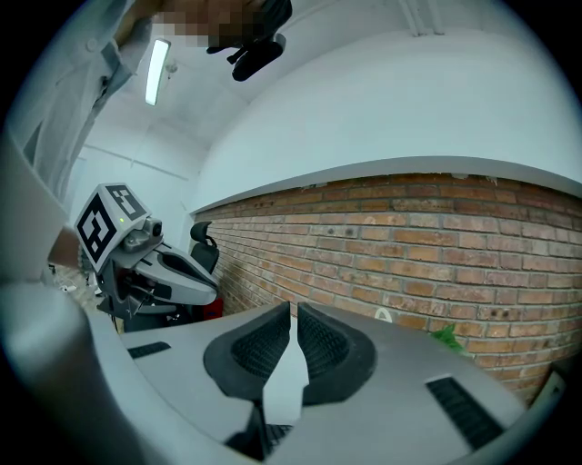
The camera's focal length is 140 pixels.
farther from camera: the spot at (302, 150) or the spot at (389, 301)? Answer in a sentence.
Between the spot at (302, 150) and the spot at (389, 301), the greater distance from the camera belongs to the spot at (302, 150).
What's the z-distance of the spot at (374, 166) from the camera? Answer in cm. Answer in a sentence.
The z-distance from the camera to the spot at (374, 166) is 46.8 cm.
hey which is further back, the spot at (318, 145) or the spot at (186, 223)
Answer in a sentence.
Comparing how far the spot at (318, 145) and the spot at (186, 223) are from the camera, the farther is the spot at (186, 223).
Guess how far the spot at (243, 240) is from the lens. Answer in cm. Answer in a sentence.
The spot at (243, 240) appears at a camera distance of 116.6 cm.
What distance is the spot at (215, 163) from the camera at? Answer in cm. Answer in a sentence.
By my estimate, the spot at (215, 163) is 200.0 cm from the camera.
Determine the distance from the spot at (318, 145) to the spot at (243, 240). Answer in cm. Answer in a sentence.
Between the spot at (318, 145) and the spot at (243, 240), the distance is 93.3 cm.
